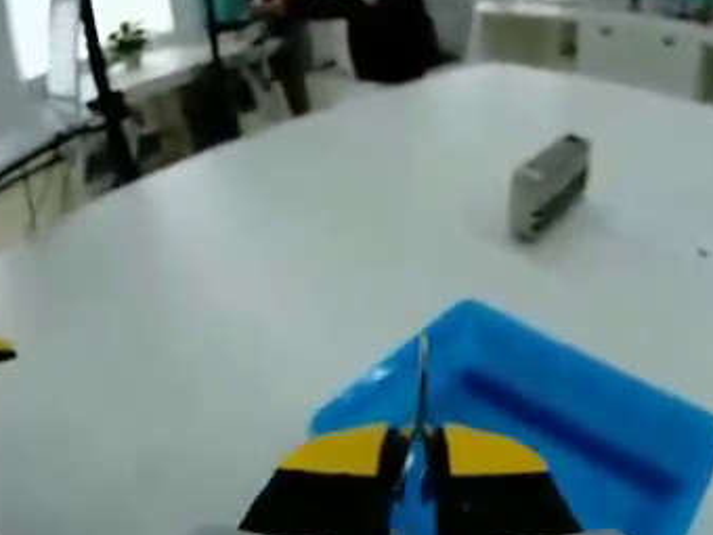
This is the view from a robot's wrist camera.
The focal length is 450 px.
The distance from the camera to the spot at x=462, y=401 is 25.9 centimeters.
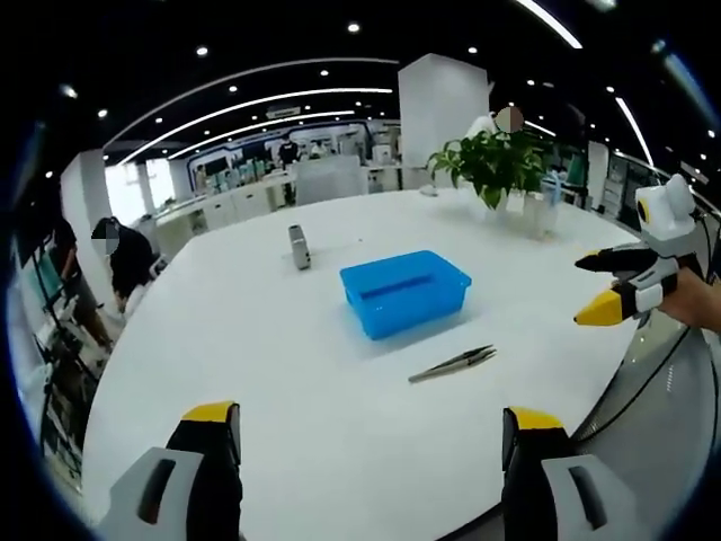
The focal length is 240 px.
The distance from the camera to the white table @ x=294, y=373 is 27.5 centimeters.
